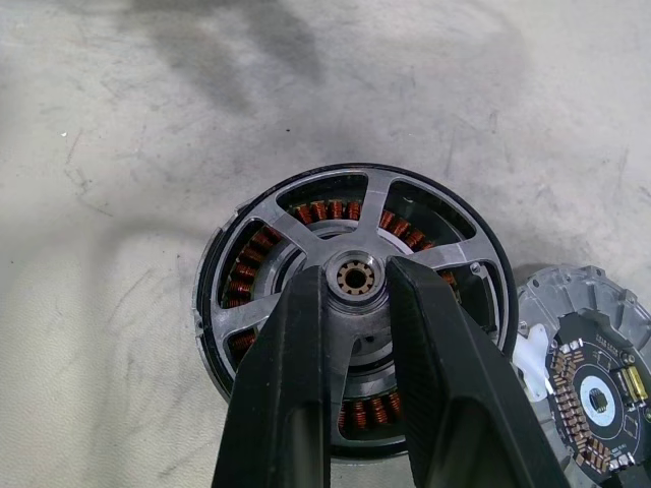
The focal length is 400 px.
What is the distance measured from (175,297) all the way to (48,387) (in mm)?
48

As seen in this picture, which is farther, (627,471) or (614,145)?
(614,145)

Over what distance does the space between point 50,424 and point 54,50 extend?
0.566 feet

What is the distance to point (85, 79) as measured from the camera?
0.620 feet

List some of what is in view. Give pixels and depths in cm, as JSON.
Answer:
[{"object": "motor housing", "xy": [219, 305], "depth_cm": 11.1}, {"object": "spoked rotor", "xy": [356, 290], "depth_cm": 10.0}]

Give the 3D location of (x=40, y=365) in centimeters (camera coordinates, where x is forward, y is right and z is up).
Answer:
(13.3, -9.4, -4.1)

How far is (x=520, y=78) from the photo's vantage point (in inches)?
8.73

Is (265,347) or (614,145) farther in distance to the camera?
(614,145)

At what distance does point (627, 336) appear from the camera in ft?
0.48

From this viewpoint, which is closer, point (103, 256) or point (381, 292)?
point (381, 292)

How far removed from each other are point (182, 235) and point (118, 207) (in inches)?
1.15

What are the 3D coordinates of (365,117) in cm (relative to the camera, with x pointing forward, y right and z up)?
(19.7, 2.1, 6.2)

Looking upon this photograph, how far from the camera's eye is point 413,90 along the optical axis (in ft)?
0.69

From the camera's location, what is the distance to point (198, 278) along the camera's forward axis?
116mm

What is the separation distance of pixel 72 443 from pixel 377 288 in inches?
4.27

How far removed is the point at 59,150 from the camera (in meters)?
0.17

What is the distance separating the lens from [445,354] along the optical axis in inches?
2.49

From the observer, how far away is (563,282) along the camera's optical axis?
145 mm
